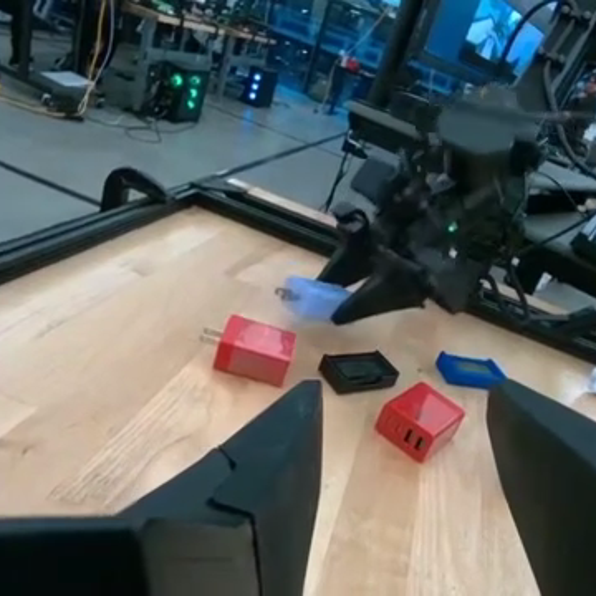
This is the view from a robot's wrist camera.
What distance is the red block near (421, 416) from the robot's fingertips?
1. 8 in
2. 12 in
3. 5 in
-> 2.
